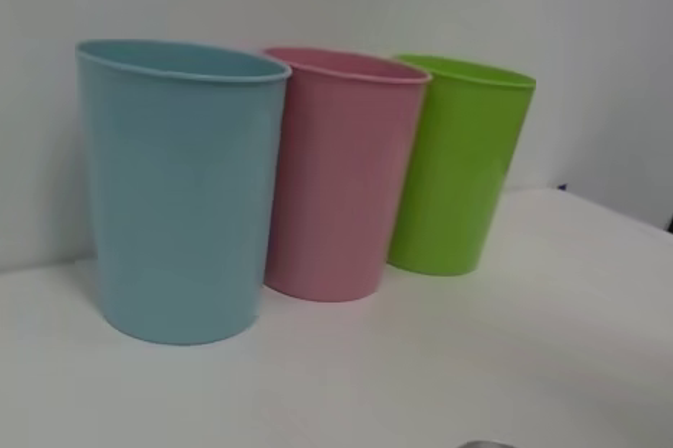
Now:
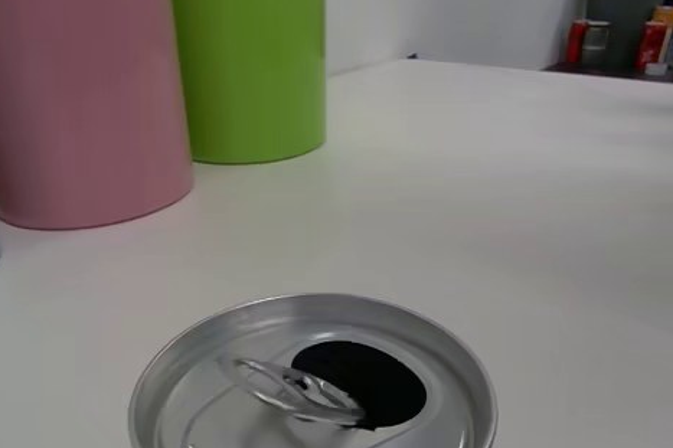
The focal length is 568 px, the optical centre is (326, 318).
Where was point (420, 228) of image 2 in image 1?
[536, 365]
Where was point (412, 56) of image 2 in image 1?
[562, 187]
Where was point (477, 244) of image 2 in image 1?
[573, 389]
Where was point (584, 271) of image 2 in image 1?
[640, 432]
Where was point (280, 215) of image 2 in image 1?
[442, 327]
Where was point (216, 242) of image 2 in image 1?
[399, 338]
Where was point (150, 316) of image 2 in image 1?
[359, 382]
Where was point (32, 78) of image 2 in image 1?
[319, 212]
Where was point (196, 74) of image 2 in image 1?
[407, 209]
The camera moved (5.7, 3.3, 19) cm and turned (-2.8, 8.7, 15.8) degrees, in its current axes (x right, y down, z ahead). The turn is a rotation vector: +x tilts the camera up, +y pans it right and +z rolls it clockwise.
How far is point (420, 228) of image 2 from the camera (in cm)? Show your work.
Match in image 1: (536, 365)
Lens distortion: small
Corrected for the turn = (536, 365) rotated by (2.8, -8.7, -15.8) degrees = (444, 291)
Disparity in y = 291 − 228 = 63 px
Pixels from centre = 291 − 318 = -27 px
Depth = (focal length × move down − pixels from centre × move ahead) / disparity = (568 × 3.3 − (-27) × 19) / 63 = (1874.4 − (-513)) / 63 = 2387.4 / 63 = 37.9 cm
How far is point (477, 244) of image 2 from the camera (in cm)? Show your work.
Match in image 1: (573, 389)
Lens distortion: small
Corrected for the turn = (573, 389) rotated by (2.8, -8.7, -15.8) degrees = (482, 304)
Disparity in y = 304 − 244 = 60 px
Pixels from centre = 304 − 318 = -14 px
Depth = (focal length × move down − pixels from centre × move ahead) / disparity = (568 × 3.3 − (-14) × 19) / 60 = (1874.4 − (-266)) / 60 = 2140.4 / 60 = 35.7 cm
